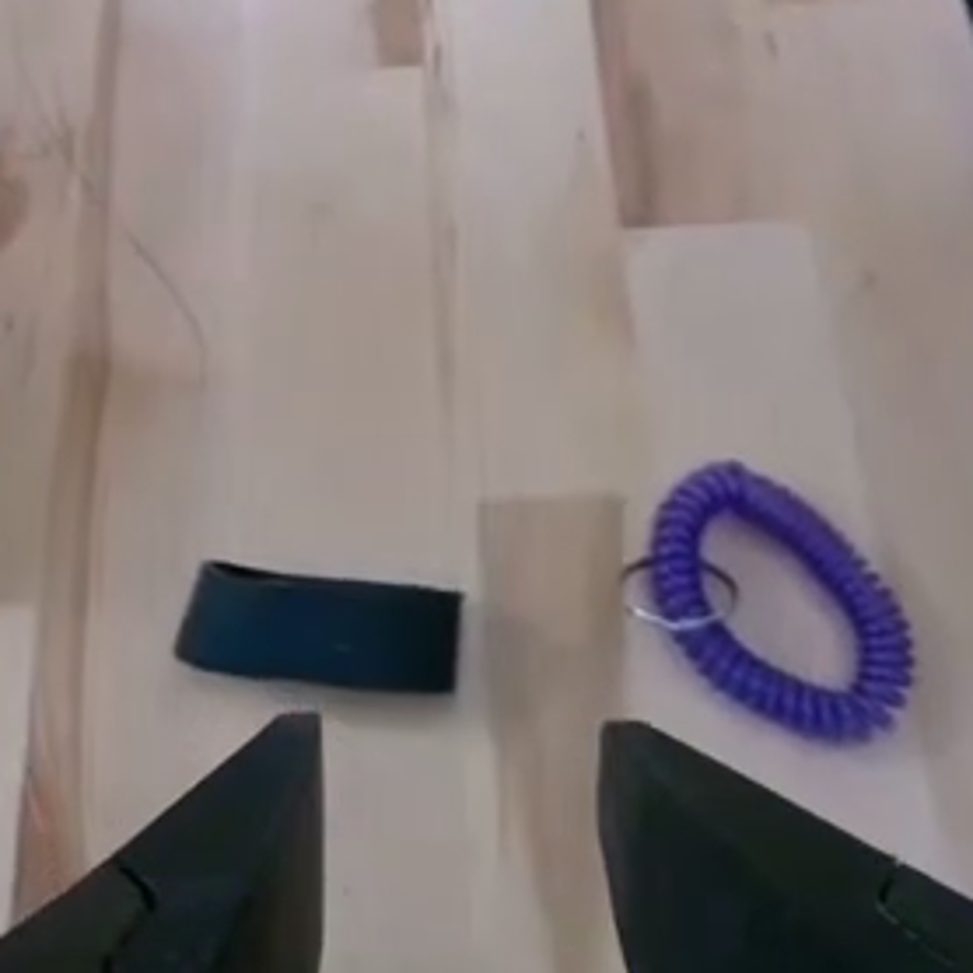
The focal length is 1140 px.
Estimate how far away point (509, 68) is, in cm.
29.1
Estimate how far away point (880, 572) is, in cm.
23.0
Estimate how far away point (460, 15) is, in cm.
29.9
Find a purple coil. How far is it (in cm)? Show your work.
Position in the image: (838, 715)
Opposite edges: (668, 502), (891, 724)
Size in the image = √((891 − 668)² + (724 − 502)²) = 315 px
Physical size ≈ 6.0 cm
Depth = focal length × physical size / size in the image = 1140 × 6.0 / 315 = 21.7 cm
